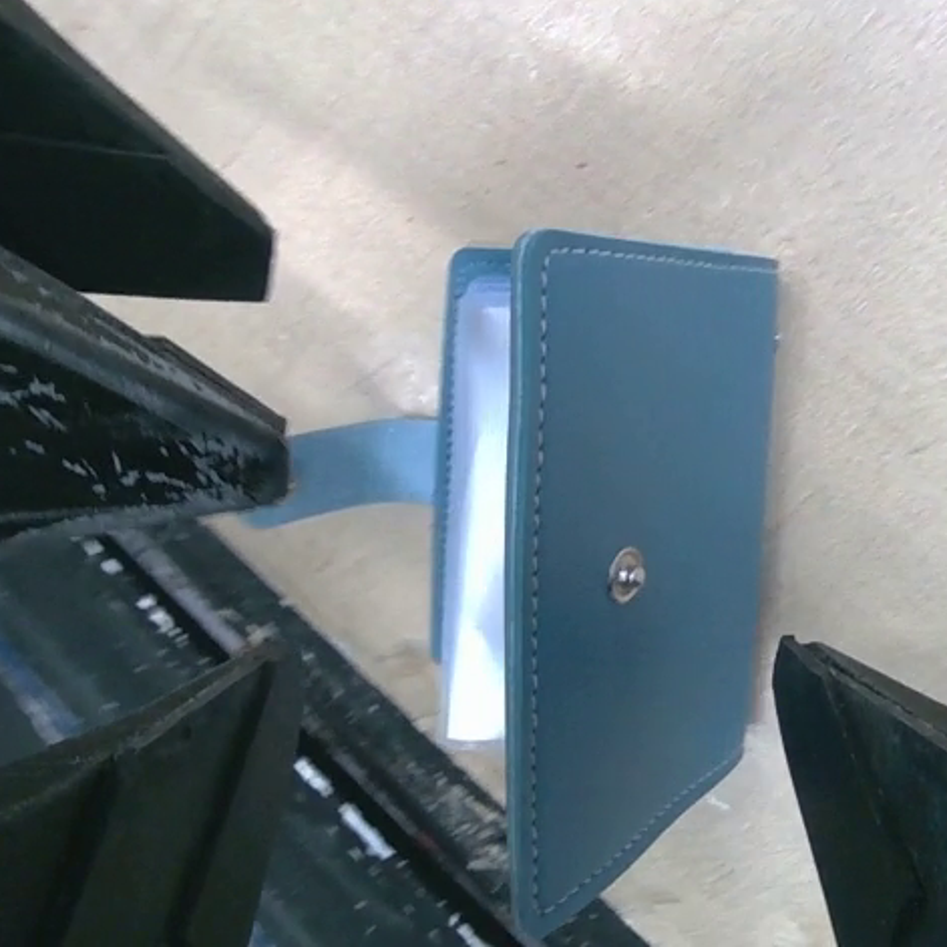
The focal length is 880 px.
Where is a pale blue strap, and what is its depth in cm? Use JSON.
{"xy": [360, 463], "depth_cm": 22.6}
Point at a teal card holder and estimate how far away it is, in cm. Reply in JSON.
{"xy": [586, 465], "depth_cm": 13.1}
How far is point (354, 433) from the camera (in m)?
0.23
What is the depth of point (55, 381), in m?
0.10
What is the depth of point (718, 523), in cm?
16.7
